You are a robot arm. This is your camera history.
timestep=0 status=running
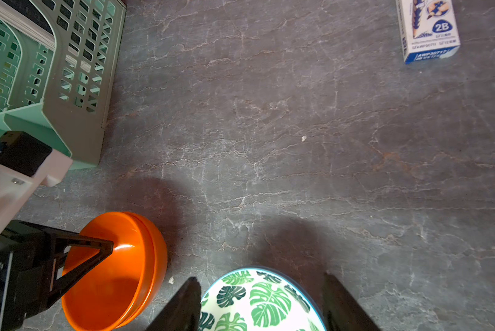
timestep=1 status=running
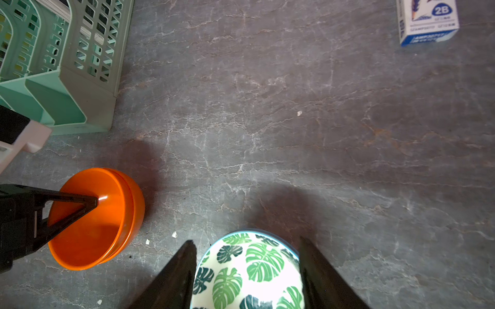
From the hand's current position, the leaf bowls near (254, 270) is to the right.
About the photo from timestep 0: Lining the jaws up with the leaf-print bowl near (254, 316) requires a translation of 5 mm to the left and 129 mm down.
